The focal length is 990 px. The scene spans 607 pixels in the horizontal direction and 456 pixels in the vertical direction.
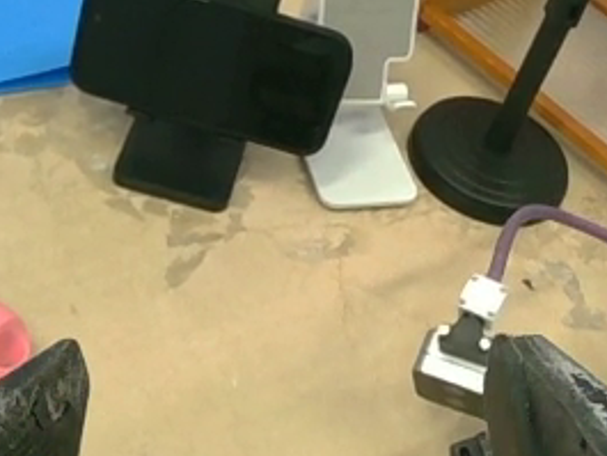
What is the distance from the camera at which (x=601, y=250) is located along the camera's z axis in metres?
0.636

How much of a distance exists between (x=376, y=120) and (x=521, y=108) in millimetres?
97

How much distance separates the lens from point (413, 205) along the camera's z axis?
2.048 feet

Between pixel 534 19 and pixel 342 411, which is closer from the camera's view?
pixel 342 411

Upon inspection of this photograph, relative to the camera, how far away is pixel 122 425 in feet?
1.566

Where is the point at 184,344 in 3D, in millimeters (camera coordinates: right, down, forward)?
(-61, 60, 516)

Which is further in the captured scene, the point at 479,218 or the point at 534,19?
the point at 534,19

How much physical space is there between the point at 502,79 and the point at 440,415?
28.7 centimetres

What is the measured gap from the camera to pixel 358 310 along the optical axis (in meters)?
0.559

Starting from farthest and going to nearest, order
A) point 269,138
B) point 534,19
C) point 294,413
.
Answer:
point 534,19
point 269,138
point 294,413

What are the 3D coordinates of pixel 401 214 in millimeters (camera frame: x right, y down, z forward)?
(63, -9, 618)

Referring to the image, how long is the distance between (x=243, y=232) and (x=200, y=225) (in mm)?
25

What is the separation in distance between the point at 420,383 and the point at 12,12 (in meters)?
0.372

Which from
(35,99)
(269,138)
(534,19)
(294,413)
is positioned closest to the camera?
(294,413)

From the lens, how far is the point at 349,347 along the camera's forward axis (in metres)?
0.538

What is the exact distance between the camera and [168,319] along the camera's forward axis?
1.720 ft

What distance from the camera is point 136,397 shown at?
1.605 ft

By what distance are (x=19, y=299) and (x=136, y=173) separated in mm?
106

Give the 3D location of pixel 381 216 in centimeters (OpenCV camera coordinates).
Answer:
(4.9, -0.7, 61.2)

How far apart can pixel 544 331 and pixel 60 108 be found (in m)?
0.322

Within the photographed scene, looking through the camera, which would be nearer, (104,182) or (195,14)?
(195,14)

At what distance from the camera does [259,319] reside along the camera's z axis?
53.8 cm

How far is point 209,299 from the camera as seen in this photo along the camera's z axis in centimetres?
54.0
